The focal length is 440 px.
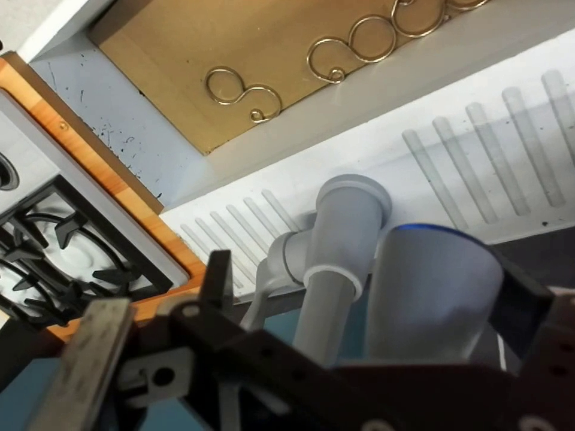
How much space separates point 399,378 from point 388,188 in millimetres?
221

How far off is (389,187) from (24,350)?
0.520m

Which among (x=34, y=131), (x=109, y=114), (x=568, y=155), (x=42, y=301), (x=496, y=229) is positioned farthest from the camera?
(x=42, y=301)

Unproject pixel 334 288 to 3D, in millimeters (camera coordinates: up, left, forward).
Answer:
(-40, -26, 242)

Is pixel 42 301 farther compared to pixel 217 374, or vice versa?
pixel 42 301

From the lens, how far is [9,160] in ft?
1.177

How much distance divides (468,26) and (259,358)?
0.973ft

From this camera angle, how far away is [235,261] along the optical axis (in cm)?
38.9

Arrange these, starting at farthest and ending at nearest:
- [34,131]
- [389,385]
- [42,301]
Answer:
[42,301] → [34,131] → [389,385]

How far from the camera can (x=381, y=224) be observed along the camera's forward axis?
315 millimetres

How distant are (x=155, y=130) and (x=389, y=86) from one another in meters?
0.224

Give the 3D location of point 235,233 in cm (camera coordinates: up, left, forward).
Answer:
(-1.5, 4.4, 36.7)

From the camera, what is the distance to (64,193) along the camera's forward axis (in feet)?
1.176

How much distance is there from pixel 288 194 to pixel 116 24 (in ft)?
0.679

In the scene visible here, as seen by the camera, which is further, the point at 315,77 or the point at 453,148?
the point at 315,77

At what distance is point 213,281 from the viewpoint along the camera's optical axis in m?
0.130

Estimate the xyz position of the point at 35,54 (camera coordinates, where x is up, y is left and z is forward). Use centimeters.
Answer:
(11.9, 18.6, 32.2)

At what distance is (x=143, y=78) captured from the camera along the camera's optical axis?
0.400 meters

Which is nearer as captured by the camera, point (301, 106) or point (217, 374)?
point (217, 374)

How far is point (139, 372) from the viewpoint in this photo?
108mm

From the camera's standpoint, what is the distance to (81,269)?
424 millimetres

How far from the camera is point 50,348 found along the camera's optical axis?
58.7 centimetres

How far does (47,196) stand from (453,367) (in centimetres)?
36.9
